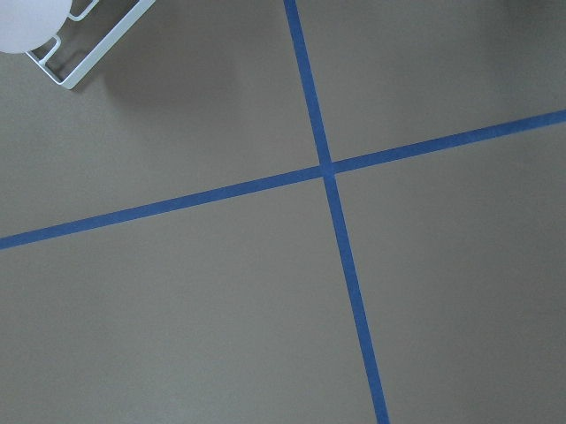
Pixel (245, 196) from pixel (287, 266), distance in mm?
69 millimetres.

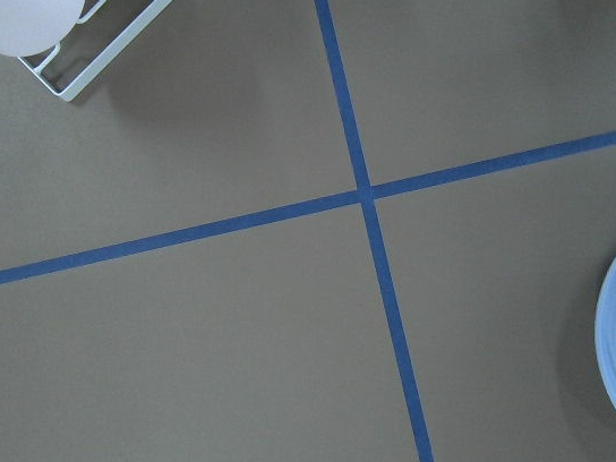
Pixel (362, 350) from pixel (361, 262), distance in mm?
64 millimetres.

